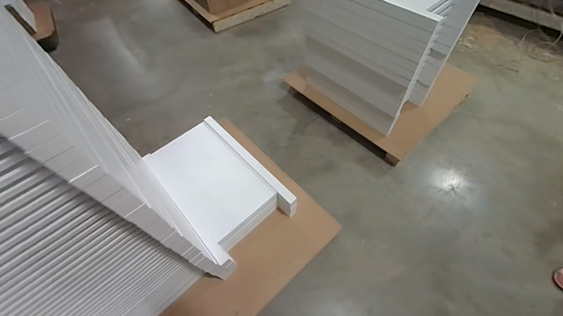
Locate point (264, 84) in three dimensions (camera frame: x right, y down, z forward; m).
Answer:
(-0.154, -0.648, 2.199)

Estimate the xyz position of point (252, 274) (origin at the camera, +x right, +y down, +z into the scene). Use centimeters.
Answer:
(-14.4, 57.6, 122.9)

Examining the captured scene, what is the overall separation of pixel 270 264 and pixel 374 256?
57.4 cm

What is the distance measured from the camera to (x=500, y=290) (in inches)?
50.26

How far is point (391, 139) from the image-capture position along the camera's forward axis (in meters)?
1.67

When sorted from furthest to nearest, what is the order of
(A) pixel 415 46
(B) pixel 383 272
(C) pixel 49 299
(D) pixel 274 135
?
(D) pixel 274 135 > (B) pixel 383 272 > (A) pixel 415 46 > (C) pixel 49 299

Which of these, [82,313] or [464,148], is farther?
[464,148]

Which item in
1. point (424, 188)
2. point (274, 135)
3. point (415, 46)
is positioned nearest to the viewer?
point (415, 46)

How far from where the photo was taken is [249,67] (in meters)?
2.31

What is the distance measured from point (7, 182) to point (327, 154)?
5.167 ft

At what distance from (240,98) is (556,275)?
2.24 m

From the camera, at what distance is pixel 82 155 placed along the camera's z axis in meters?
0.38

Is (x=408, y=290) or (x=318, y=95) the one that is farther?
(x=318, y=95)

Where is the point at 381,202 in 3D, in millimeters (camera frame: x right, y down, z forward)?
(599, 264, 1486)

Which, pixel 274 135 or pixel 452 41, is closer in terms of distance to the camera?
pixel 452 41

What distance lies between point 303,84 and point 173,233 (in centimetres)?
161.3

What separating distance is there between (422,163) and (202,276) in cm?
150.2

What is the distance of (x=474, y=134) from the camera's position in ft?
5.59

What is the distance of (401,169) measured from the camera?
173.7 centimetres

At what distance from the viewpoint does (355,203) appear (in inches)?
59.39

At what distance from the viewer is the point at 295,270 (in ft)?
4.05

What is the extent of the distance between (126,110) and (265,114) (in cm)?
107.5

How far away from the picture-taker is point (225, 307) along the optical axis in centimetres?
115.7
